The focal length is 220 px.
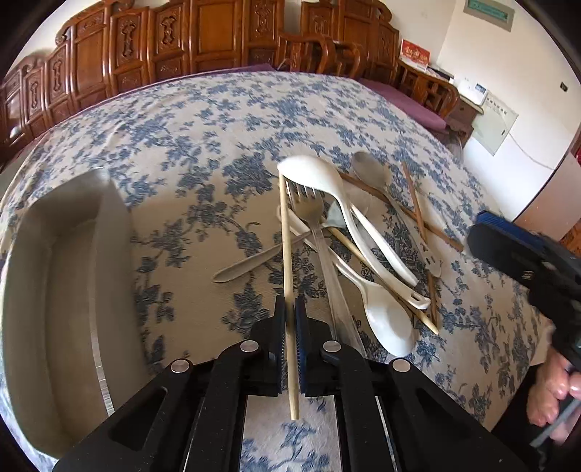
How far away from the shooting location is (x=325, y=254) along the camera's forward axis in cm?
16.8

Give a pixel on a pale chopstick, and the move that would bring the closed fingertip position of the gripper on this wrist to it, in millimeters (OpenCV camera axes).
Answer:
[285,246], offset (-3, -35, 18)

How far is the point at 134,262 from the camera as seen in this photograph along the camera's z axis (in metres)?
0.145

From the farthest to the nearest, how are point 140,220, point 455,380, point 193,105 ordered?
point 193,105
point 140,220
point 455,380

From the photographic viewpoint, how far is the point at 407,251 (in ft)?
0.614

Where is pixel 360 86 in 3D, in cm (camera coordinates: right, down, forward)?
(20.4, -46.8, 50.6)

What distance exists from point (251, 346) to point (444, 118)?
4.675 feet

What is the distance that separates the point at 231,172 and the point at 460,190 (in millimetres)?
339

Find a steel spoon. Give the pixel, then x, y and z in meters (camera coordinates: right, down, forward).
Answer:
(370,170), at (0.091, -0.087, 0.231)

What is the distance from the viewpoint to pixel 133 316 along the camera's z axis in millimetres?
116

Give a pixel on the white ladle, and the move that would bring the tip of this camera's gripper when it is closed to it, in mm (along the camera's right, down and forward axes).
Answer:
[319,178], offset (23, -88, 35)

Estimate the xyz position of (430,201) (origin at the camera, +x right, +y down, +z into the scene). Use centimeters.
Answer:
(17.5, -5.7, 23.6)

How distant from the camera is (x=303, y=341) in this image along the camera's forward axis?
8.0cm

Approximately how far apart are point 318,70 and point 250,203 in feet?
2.292

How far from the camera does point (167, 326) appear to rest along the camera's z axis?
0.412ft

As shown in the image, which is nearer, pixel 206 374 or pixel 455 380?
pixel 206 374

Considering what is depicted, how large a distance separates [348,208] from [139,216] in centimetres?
18.2

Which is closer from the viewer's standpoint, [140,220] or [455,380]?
[455,380]

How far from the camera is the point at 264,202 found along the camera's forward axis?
0.637ft

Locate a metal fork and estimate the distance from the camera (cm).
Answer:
(308, 211), 18.8 cm

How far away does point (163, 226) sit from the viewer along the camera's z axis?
0.168m

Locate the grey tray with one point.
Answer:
(54, 290)
